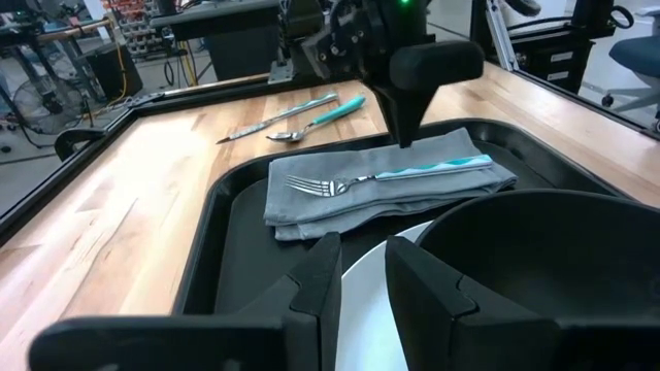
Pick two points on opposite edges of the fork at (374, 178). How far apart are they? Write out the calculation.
Actual size: about 19.7 cm
Edges: (292, 188), (490, 166)
Size in the image = sqrt((490 - 292)^2 + (188 - 166)^2) = 199 px
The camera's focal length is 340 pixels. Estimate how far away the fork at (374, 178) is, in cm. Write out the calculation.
Distance = focal length * actual size / size in the image = 340 * 19.7 / 199 = 33.7 cm
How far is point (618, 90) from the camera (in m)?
2.009
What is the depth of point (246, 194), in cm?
38.9
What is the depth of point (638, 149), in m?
0.355
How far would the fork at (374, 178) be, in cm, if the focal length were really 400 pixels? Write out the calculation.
Distance = focal length * actual size / size in the image = 400 * 19.7 / 199 = 39.6 cm
